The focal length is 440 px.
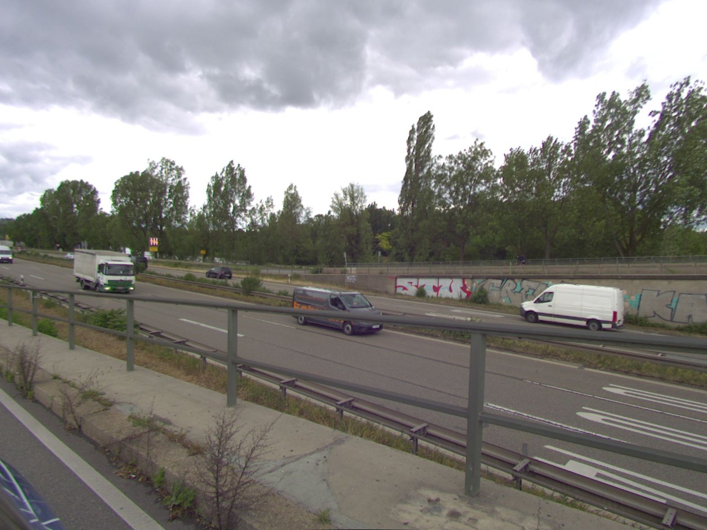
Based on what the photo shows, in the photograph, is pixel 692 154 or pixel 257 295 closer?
pixel 257 295

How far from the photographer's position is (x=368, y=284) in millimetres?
44407

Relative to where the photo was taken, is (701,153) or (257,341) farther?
(701,153)

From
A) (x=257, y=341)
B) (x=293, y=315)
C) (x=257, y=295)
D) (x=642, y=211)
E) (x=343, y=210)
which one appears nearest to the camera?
(x=257, y=341)

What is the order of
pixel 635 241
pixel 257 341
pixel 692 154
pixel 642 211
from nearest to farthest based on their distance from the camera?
pixel 257 341 → pixel 692 154 → pixel 635 241 → pixel 642 211

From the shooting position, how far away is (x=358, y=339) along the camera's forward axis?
2052 centimetres

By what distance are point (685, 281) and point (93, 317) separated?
3324cm

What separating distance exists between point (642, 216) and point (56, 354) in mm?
53695

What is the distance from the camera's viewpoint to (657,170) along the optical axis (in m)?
41.1

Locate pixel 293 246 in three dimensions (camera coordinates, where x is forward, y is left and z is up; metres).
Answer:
(72.89, 9.95, 3.02)

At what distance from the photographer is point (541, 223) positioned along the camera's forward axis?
41.7 meters

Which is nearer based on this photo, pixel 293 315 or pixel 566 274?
pixel 293 315

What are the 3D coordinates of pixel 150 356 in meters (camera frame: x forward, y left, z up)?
(15.49, 7.04, -3.07)

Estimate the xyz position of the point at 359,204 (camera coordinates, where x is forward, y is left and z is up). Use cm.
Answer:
(6455, -94, 859)

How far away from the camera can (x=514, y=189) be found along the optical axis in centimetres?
4510

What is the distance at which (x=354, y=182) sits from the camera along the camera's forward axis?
63714 mm

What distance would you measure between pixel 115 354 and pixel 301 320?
31.3ft

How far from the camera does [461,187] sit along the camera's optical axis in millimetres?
45209

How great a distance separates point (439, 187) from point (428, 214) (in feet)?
10.3

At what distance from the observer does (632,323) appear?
24.1 meters

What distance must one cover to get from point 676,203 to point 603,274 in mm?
8036

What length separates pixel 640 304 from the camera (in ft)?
78.6

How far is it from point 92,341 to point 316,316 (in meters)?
9.84
